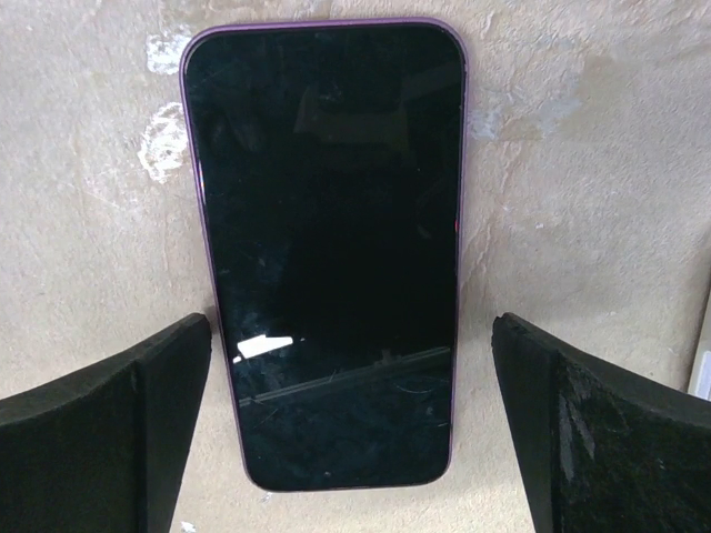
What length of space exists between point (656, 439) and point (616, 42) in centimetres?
10.1

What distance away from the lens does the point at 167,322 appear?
0.499 ft

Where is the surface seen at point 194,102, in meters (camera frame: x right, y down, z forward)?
(-0.040, -0.041, 0.120)

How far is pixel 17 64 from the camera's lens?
0.122 meters

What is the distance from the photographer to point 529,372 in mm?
119

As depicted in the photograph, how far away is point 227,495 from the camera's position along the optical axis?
182 millimetres

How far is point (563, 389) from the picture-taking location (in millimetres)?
98

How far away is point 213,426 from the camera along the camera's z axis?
0.169m

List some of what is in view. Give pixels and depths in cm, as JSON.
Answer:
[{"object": "phone", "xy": [332, 244], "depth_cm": 13.6}]

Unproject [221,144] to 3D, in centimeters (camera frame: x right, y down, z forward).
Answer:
(-3.4, -3.1, 12.4)

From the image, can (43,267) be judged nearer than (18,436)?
No

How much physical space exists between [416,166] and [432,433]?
9.0 centimetres

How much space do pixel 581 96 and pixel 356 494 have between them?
15.6 centimetres

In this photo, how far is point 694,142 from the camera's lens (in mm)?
132

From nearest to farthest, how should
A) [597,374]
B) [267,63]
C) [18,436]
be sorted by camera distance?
[18,436], [597,374], [267,63]

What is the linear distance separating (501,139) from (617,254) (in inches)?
2.05

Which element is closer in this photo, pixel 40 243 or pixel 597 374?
pixel 597 374

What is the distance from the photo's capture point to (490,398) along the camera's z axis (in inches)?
6.53
